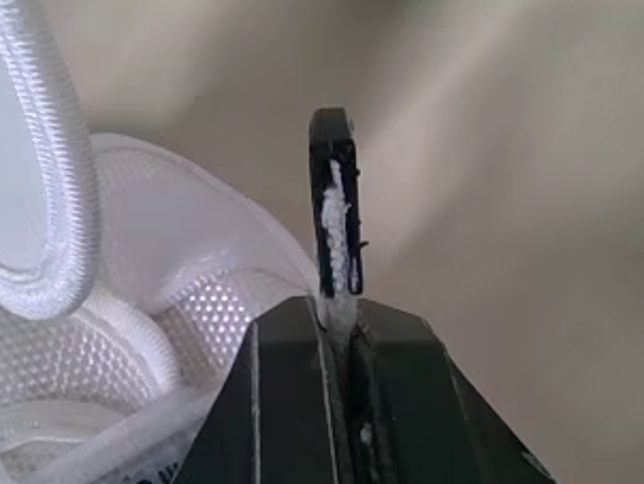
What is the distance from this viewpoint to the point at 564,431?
0.111 meters

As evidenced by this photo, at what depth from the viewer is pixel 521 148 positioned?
125 mm

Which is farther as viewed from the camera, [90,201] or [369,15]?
[369,15]

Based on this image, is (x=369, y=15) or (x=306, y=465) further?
(x=369, y=15)

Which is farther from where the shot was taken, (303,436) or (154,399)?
(154,399)

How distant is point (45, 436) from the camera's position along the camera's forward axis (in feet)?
0.332

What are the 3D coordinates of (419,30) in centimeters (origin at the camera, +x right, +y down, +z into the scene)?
(1.6, -3.4, 13.9)

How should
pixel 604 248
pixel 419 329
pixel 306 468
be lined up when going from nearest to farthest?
pixel 306 468, pixel 419 329, pixel 604 248

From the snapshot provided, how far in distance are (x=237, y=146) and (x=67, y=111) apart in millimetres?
72

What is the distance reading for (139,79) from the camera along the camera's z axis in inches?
6.63

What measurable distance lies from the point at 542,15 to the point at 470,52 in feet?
0.039

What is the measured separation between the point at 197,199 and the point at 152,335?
0.117ft

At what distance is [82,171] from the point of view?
0.081m

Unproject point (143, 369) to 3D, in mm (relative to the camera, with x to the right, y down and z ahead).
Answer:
(-24, 17, 111)

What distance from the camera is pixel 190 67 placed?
162 mm

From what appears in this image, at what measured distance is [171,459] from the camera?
99mm

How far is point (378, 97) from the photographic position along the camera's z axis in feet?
0.457

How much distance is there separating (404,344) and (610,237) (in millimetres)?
46

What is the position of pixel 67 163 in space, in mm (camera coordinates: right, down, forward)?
(-25, -8, 80)

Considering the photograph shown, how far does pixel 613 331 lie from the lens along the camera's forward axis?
0.364ft

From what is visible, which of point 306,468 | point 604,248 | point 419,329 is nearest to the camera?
point 306,468

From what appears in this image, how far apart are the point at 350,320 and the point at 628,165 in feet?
0.163

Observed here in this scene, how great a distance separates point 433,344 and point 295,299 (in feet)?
0.068
